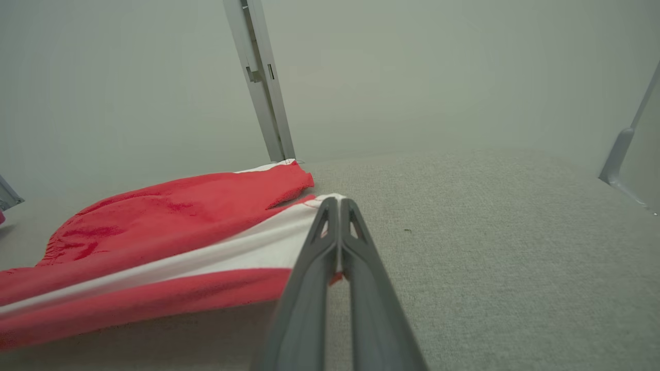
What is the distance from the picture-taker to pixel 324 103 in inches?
26.19

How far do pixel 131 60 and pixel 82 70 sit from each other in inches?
5.89

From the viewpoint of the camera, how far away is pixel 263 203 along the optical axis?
12.05 inches

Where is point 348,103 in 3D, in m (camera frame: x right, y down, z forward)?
(0.051, -0.208, 0.662)

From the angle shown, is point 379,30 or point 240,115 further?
point 240,115

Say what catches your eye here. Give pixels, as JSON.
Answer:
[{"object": "shorts", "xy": [154, 232]}]

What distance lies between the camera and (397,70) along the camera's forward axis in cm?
61.7

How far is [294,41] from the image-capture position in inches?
23.33

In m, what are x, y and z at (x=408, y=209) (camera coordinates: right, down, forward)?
(0.090, 0.030, 0.286)

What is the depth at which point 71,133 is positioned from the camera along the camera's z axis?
726 mm

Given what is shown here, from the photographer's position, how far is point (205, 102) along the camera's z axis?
672 millimetres

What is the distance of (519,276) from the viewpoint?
205 millimetres

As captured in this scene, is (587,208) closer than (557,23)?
Yes

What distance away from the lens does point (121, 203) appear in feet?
1.047

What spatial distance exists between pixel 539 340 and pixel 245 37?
70.9 centimetres

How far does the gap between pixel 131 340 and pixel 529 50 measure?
0.861 m

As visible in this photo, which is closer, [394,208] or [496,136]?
[394,208]

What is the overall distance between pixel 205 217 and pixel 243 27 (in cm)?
49.5
